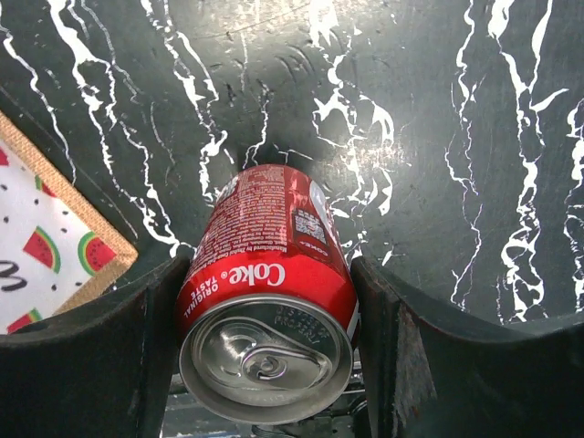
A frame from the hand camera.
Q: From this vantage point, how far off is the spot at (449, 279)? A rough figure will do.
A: The depth is 11 inches.
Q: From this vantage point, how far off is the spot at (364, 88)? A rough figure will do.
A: The depth is 9 inches.
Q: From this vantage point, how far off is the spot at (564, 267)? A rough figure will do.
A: The depth is 11 inches.
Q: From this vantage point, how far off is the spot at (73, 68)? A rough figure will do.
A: The depth is 9 inches.
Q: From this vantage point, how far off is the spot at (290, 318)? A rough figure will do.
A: The depth is 4 inches.
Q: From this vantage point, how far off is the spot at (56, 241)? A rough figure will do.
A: The depth is 9 inches.
